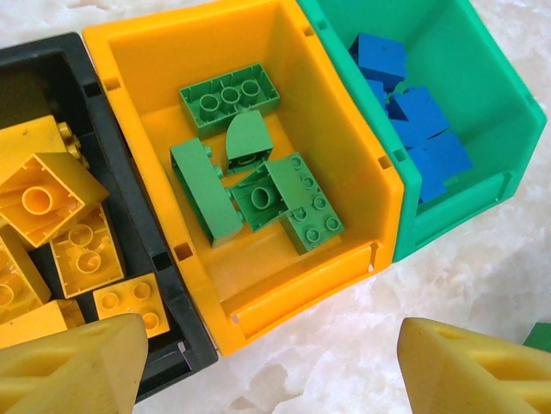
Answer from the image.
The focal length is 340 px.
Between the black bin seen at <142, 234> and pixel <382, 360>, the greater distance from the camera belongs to pixel <382, 360>.
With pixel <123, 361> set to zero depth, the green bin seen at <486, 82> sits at 15 centimetres.
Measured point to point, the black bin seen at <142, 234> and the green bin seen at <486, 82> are 24 centimetres apart.
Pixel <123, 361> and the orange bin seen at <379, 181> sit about 15 centimetres from each other.
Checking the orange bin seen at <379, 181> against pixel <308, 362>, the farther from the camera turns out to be pixel <308, 362>.
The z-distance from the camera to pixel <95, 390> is 7 centimetres.
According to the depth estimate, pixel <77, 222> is 19 centimetres from the camera.
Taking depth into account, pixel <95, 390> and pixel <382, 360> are 21 centimetres apart.
